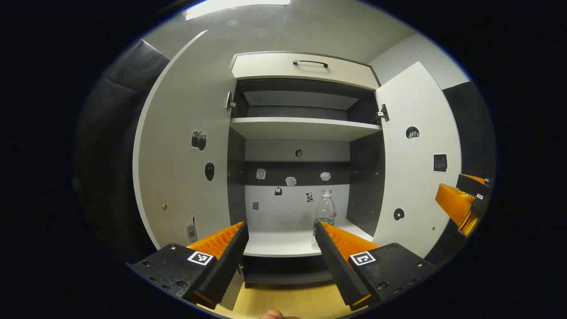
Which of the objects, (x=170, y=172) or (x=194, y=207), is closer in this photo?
(x=170, y=172)

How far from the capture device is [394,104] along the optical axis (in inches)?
11.35

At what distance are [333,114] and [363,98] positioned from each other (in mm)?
205

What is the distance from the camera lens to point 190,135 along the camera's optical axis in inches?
7.13

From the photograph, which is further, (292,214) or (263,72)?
(292,214)

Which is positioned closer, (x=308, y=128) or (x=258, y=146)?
(x=308, y=128)

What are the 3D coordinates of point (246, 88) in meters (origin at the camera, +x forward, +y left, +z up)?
(0.427, 0.131, 0.291)

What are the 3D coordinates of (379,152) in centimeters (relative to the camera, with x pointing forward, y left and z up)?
(40.2, -32.8, 3.6)

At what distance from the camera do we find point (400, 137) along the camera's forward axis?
28.9cm

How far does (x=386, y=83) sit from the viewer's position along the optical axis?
0.974 ft

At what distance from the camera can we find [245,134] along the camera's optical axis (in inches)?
20.50

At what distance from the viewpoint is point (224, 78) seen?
10.64 inches

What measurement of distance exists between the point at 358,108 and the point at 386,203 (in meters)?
0.444

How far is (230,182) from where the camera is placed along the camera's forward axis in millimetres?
387

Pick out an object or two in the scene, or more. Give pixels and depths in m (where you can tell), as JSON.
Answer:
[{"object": "open cabinet", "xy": [305, 71], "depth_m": 0.367}, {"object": "clear plastic bottle", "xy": [325, 210]}]

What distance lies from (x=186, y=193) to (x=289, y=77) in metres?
0.437

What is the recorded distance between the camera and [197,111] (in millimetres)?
193

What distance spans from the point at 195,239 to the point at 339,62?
702 mm
